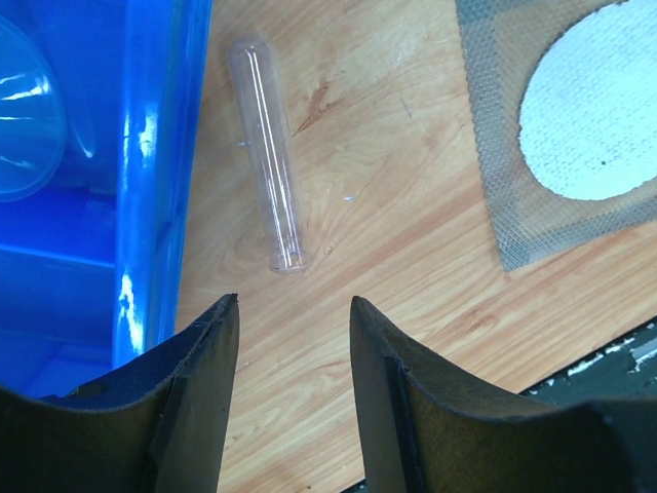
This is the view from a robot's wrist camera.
**Question:** The blue plastic box seen at [15, 293] stays where it is. Does the test tube need to be moved left or right to reach it?
**Answer:** left

**Question:** For grasp planning: is the width of the test tube more than 40 millimeters?
**Answer:** Nope

**Question:** Up or down in the image: which way must the test tube move to reach the blue plastic box seen at [15, 293]?
**Answer:** down

